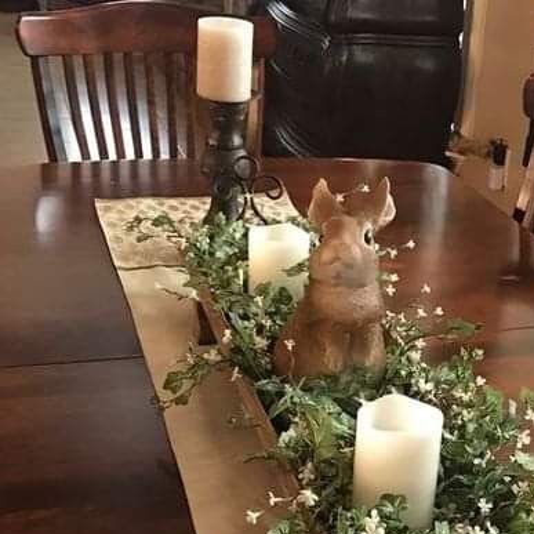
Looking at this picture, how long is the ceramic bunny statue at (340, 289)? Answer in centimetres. Roughly 19.4 centimetres
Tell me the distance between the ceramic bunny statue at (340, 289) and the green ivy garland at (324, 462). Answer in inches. Roughly 8.4 inches
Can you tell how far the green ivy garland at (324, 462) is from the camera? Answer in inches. Roughly 63.7 inches
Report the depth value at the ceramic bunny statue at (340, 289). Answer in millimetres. Roughly 1728 millimetres
